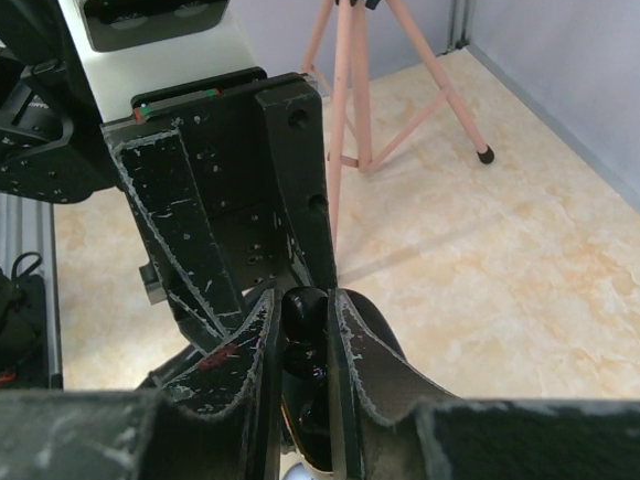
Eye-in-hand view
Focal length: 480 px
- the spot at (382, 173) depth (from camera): 66.1 cm
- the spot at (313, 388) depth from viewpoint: 14.2 cm
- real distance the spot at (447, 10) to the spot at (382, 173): 35.3 cm
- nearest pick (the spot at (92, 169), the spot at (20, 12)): the spot at (20, 12)
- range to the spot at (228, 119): 16.7 cm
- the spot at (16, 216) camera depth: 69.4 cm
